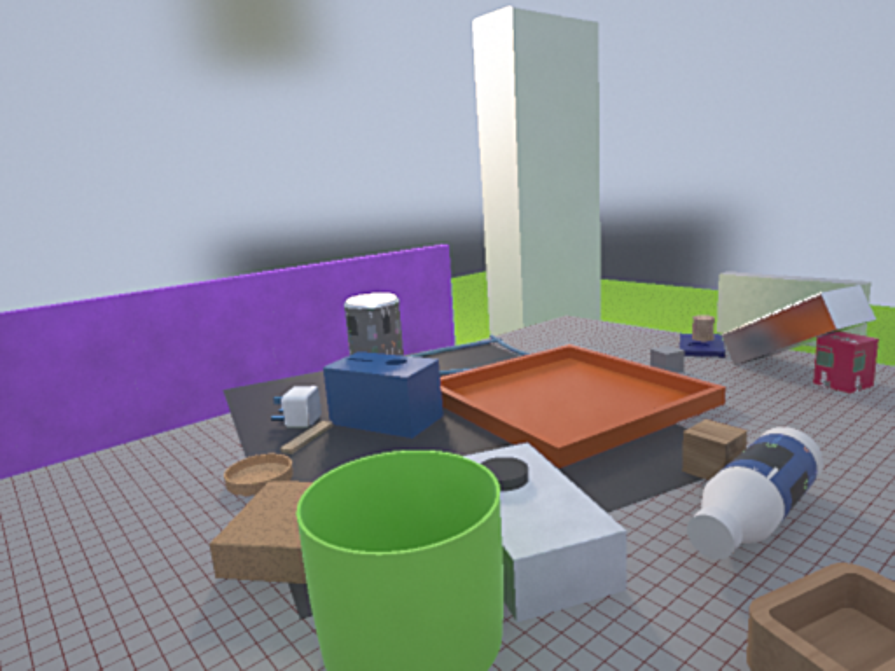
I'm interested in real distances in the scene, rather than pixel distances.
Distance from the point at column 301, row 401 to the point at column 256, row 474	116 millimetres
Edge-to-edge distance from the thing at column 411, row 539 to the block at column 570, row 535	5 millimetres
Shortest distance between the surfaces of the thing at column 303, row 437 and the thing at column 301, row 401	10 millimetres
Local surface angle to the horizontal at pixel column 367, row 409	90 degrees
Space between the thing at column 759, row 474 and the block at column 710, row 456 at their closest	9 millimetres
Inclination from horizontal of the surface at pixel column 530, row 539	0 degrees
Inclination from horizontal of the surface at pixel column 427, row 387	90 degrees
